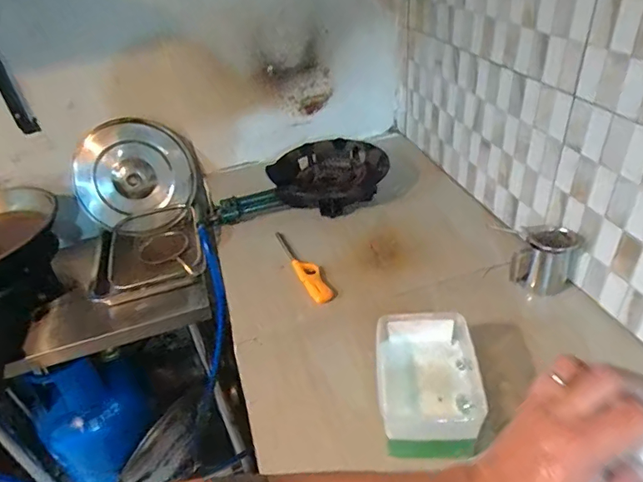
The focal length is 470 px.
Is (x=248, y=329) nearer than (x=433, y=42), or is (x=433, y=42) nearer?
(x=248, y=329)

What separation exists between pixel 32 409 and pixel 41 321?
0.334 metres

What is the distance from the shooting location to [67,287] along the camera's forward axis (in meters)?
1.111

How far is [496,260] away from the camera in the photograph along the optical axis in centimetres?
86.6

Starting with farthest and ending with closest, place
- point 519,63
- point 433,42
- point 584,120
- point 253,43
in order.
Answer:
point 253,43
point 433,42
point 519,63
point 584,120

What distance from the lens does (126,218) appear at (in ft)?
4.072

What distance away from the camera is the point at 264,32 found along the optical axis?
1.024 meters

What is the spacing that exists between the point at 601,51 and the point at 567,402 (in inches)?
20.48

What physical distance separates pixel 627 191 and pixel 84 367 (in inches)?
48.47

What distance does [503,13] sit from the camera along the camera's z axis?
2.531 ft

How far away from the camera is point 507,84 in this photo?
819 mm

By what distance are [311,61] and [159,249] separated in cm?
59.0

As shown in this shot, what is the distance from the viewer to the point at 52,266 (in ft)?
3.507

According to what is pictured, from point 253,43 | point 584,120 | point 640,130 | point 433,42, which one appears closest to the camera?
point 640,130

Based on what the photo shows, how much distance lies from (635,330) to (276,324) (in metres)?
0.551

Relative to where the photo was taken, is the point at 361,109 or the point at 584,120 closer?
the point at 584,120

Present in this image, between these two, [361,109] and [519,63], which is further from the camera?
[361,109]

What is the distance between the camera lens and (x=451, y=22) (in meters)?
0.911

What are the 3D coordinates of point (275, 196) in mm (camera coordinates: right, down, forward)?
(-103, -98, 1039)

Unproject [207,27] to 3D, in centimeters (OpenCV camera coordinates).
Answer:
(-26.5, -49.7, 108.6)

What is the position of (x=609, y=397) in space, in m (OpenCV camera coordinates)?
(0.187, 0.102, 0.300)

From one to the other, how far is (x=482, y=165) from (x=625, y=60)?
1.265ft

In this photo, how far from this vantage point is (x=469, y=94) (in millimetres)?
928
